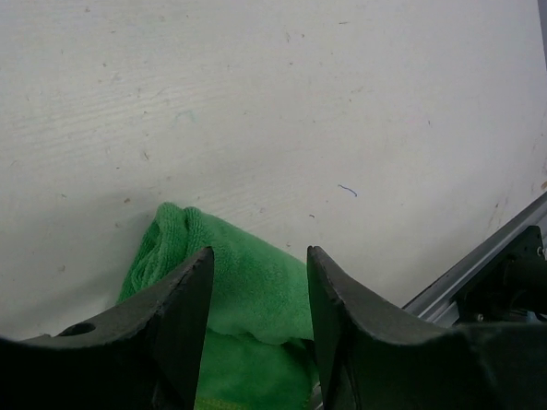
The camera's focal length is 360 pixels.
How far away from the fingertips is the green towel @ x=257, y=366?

13.4 centimetres

